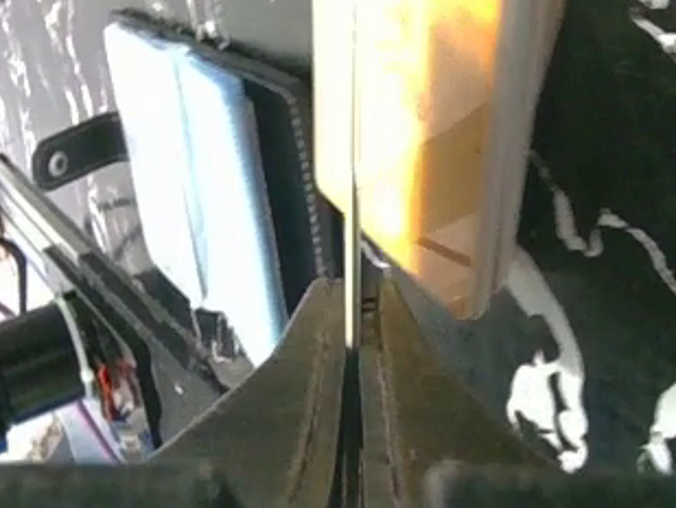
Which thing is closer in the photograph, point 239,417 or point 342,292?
point 239,417

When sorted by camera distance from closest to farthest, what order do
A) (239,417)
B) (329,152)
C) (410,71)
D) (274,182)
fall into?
(239,417)
(410,71)
(329,152)
(274,182)

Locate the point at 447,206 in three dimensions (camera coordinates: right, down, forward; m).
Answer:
(0.019, -0.009, 0.168)

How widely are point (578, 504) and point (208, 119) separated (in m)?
0.246

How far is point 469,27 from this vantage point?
145mm

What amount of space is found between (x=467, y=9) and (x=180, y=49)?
167mm

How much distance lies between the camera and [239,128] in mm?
244

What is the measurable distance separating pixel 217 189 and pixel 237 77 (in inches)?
1.60

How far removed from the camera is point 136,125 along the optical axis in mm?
342

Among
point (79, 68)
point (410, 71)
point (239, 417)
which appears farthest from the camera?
point (79, 68)

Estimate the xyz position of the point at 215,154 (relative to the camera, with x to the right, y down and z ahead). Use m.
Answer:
(-0.035, -0.029, 0.275)

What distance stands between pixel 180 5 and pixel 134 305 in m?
0.236

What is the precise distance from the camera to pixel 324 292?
0.446 feet

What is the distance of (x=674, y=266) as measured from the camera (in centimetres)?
14.8

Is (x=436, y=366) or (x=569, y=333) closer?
(x=436, y=366)

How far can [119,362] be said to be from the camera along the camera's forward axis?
551 mm

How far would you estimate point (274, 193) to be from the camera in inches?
9.91

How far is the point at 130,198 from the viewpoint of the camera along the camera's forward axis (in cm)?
42.6

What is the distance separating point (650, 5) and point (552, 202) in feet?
0.146

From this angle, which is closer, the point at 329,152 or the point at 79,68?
the point at 329,152

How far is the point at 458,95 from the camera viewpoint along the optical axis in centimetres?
15.4

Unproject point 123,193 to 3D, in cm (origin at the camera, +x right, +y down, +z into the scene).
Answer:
(-9.8, -2.8, 43.5)

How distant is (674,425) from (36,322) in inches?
18.72
